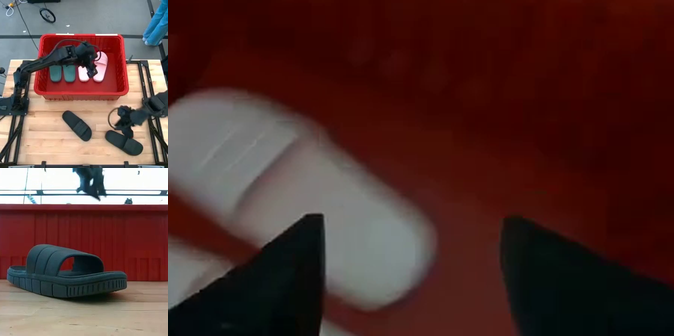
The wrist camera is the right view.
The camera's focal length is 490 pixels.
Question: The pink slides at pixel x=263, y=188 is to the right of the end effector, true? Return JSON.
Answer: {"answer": false}

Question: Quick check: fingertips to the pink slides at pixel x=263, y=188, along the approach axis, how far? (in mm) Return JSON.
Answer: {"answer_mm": 233}

